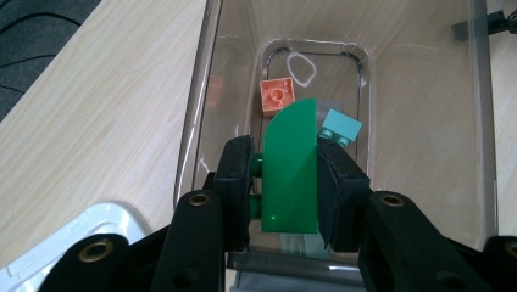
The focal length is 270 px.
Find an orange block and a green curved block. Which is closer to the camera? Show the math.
Orange block: at (277, 93), depth ≈ 26.2 cm
Green curved block: at (289, 179), depth ≈ 9.4 cm
Comparison: 9.4 < 26.2
Closer: green curved block
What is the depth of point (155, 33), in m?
0.314
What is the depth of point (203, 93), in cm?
15.4
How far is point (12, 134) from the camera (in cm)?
29.9
